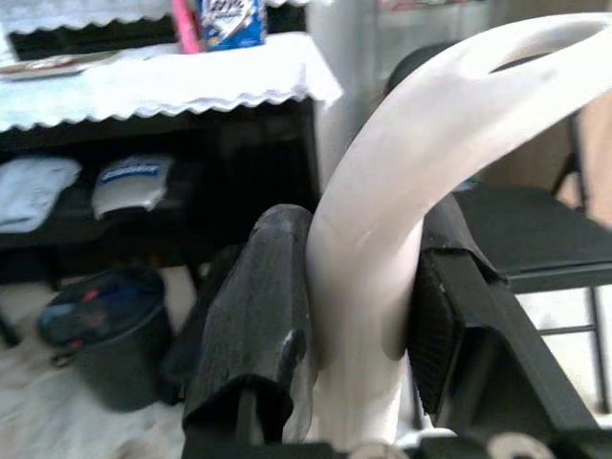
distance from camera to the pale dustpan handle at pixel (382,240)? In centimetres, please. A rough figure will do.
~6 cm
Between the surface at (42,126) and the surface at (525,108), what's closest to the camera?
The surface at (525,108)
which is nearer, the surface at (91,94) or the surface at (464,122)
The surface at (464,122)
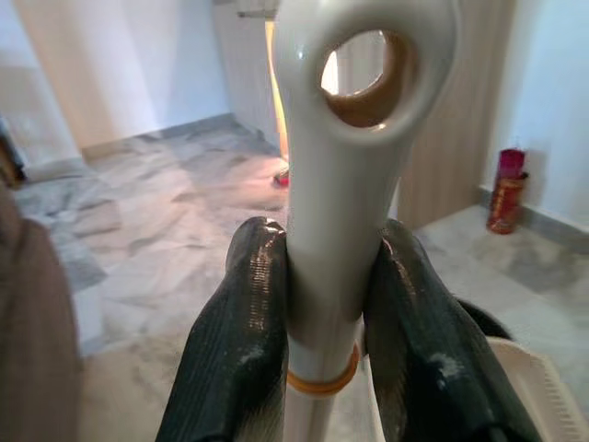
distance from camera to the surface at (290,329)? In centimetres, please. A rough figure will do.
~9 cm
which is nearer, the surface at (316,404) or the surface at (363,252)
The surface at (363,252)
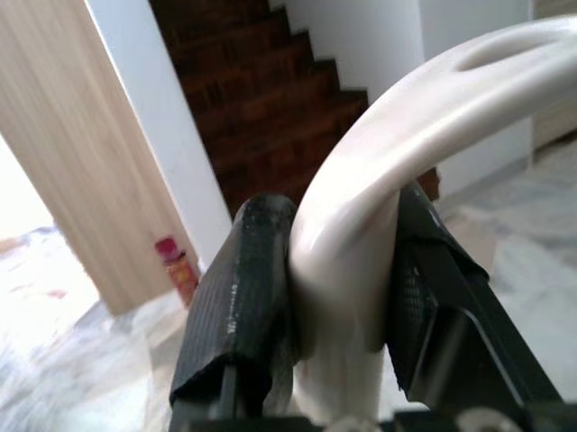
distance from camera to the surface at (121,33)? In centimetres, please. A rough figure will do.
~94 cm
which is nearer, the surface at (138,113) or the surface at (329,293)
The surface at (329,293)
